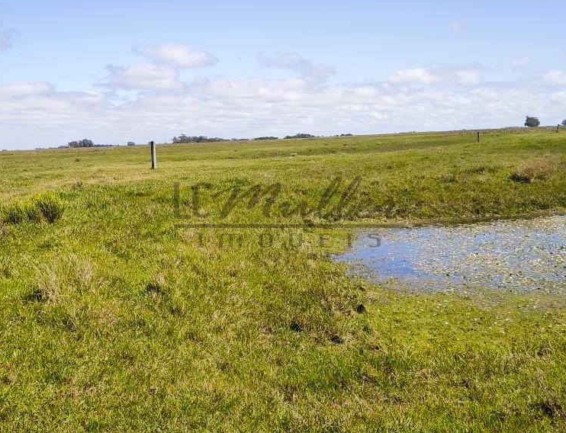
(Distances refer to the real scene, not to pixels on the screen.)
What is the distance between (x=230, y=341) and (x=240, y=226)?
12144mm

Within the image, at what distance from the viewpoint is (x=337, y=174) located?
35.4 m

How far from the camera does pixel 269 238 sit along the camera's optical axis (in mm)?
19762

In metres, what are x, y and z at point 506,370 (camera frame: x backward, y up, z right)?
(-8.21, -3.01, 4.39)

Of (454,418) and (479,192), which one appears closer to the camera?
(454,418)

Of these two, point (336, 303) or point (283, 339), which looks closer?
point (283, 339)

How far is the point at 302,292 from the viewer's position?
13.0 m

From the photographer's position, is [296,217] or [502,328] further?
[296,217]

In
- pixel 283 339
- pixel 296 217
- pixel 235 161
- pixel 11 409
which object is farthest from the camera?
pixel 235 161

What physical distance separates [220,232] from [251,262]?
4.43 metres

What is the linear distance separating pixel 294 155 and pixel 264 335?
63384 millimetres

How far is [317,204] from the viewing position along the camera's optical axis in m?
28.6

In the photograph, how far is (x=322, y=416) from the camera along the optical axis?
23.0 feet

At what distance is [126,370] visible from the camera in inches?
317

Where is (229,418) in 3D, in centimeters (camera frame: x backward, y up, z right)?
(-697, -330, -86)

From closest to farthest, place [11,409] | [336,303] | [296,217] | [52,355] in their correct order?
[11,409] → [52,355] → [336,303] → [296,217]

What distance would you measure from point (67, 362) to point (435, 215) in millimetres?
22787

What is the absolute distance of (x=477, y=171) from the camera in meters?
34.3

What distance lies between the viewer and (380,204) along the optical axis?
28.3 m

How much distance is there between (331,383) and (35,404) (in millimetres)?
5029

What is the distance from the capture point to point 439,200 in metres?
28.2

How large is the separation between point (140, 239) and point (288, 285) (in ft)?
19.5

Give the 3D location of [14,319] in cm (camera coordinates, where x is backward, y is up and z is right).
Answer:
(-906, -214, -559)
